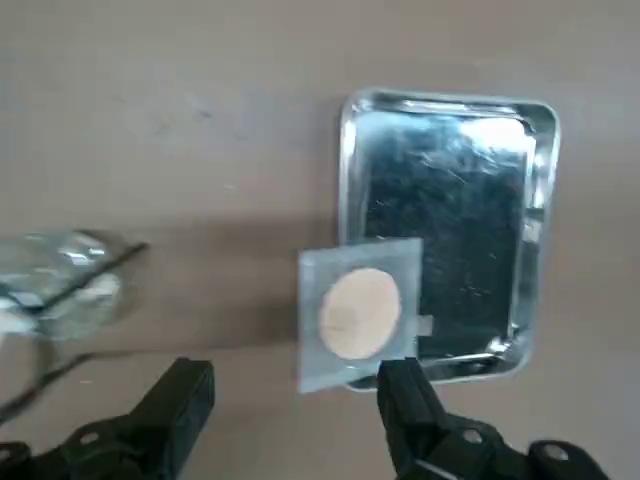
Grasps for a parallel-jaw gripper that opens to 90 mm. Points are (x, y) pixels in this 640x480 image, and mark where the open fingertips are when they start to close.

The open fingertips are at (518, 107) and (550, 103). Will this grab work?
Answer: No

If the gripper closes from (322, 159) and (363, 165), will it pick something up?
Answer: Yes

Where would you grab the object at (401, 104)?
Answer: [[496, 132], [502, 84]]

